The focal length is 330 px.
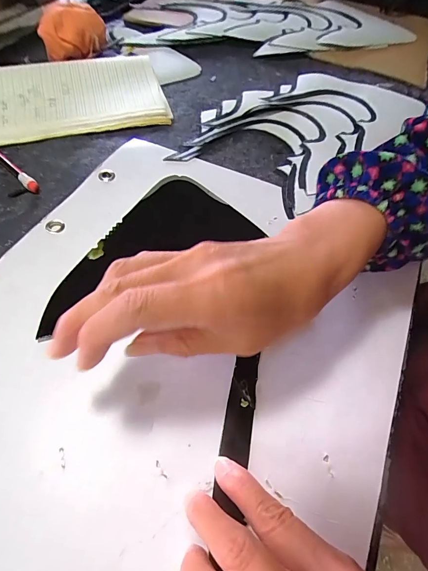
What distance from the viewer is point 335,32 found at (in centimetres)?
58.2

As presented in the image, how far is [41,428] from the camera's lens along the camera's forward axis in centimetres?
19.4

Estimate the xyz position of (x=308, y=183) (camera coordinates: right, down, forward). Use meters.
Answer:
(0.095, -0.101, 0.351)

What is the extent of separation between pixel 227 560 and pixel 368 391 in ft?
0.481

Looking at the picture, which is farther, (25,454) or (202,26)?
(202,26)

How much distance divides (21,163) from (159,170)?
0.143 m

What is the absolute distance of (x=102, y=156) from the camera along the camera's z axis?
1.216 ft

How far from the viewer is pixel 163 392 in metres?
0.209

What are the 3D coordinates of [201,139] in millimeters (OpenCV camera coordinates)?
(-15, -160, 391)

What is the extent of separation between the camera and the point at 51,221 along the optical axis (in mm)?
302

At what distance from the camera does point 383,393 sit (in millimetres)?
226

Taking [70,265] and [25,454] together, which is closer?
[25,454]

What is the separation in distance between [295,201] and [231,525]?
28.0cm

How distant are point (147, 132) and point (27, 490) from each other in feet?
1.204

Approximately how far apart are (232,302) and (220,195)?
0.205 metres

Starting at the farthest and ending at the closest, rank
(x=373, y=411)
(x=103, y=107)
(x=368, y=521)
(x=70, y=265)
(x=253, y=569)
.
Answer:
(x=103, y=107) → (x=70, y=265) → (x=373, y=411) → (x=368, y=521) → (x=253, y=569)

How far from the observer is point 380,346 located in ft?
0.826

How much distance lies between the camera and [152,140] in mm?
391

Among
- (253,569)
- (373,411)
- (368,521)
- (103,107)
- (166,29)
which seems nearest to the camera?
(253,569)

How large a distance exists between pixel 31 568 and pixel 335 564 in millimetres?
146

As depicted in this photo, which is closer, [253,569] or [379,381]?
[253,569]

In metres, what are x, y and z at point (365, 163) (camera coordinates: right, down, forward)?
(0.095, -0.076, 0.223)

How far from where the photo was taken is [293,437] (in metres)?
0.201
